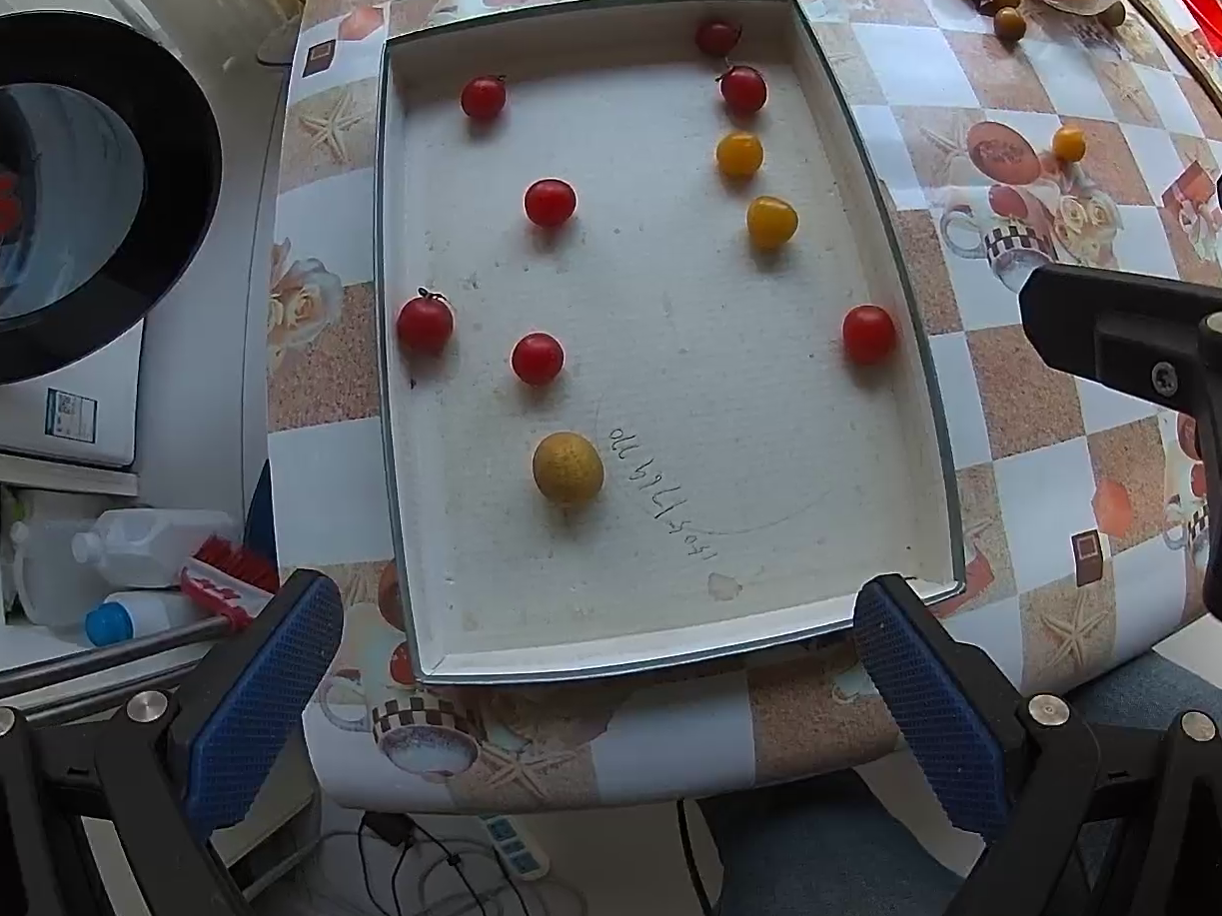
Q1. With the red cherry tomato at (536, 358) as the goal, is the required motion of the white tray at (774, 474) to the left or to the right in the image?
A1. left

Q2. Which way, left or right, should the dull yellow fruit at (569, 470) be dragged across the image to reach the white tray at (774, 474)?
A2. right

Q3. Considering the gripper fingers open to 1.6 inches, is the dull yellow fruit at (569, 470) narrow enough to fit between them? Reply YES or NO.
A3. YES

